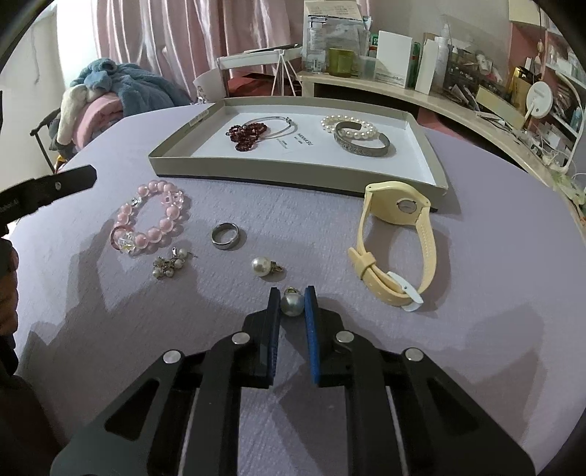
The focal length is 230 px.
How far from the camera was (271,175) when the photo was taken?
185 millimetres

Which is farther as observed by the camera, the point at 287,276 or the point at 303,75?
the point at 303,75

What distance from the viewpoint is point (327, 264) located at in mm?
143

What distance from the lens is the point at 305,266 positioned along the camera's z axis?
143 mm

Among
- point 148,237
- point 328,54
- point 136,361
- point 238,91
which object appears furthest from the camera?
point 238,91

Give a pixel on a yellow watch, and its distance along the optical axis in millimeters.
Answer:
(397, 242), 152 millimeters

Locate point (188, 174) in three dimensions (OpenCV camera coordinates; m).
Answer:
(-0.105, -0.064, 0.206)

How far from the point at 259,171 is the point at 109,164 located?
0.964 ft

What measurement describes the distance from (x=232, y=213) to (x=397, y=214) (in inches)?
4.94

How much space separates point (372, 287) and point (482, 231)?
0.138m

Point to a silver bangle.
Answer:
(278, 126)

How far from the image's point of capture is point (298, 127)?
0.885ft

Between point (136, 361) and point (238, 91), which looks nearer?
point (136, 361)

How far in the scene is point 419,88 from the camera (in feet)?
1.707

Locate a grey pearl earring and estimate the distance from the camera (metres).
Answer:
(292, 303), 0.120 metres

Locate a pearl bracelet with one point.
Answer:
(368,134)

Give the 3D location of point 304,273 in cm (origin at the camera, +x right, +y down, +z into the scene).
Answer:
(0.8, 2.2, 14.0)

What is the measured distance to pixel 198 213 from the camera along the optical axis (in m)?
0.177

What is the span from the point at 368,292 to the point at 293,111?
0.936 ft

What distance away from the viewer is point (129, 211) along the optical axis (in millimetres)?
182

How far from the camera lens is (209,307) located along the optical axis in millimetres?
126

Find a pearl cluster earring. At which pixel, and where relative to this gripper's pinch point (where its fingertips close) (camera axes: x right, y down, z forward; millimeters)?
(169, 264), offset (-88, -18, 13)

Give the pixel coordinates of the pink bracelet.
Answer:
(150, 220)
